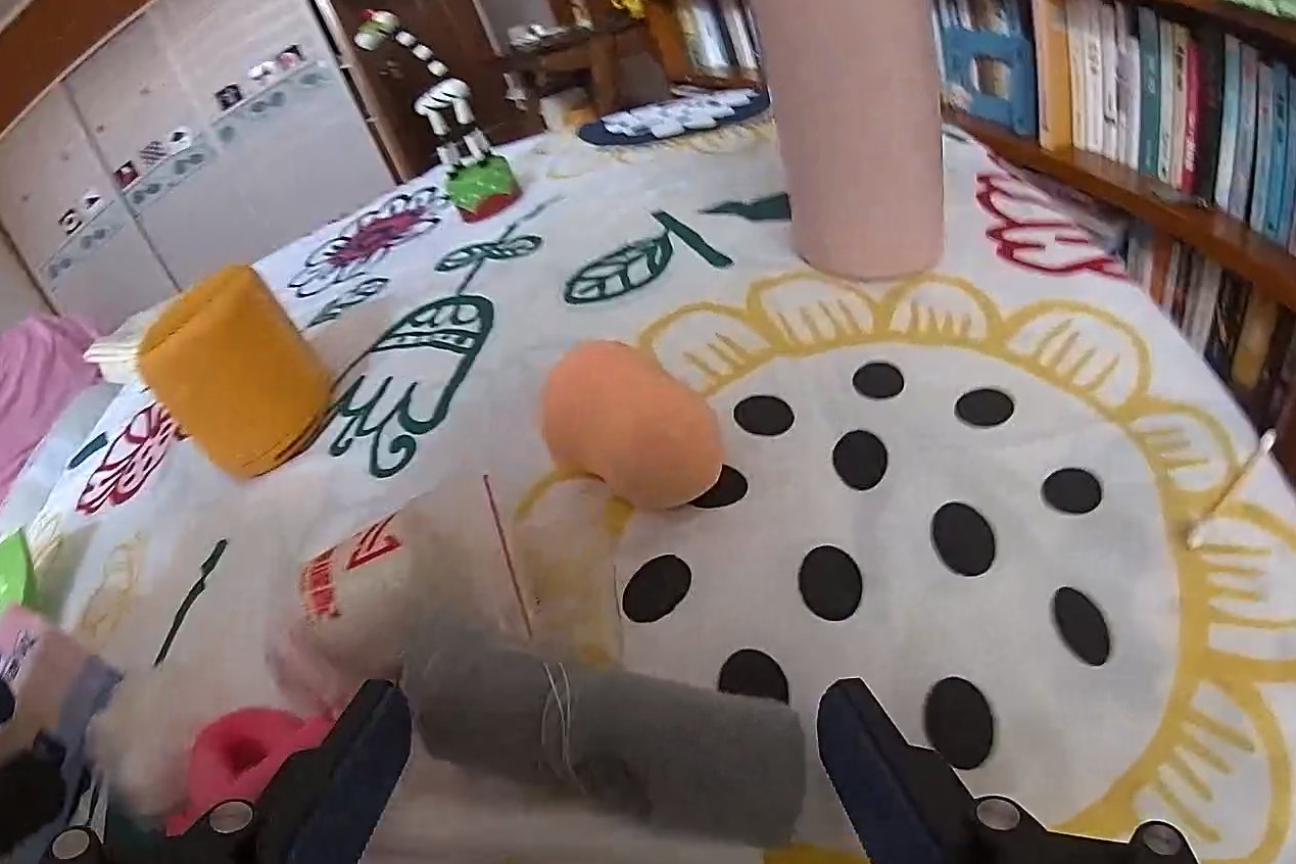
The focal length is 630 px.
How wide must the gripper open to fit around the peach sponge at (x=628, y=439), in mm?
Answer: 36 mm
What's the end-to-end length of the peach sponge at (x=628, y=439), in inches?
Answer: 2.1 in
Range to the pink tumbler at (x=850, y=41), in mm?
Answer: 146 mm
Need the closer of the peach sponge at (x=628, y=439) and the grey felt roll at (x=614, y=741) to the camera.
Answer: the grey felt roll
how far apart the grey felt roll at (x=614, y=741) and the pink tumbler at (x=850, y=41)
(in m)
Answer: 0.208 m
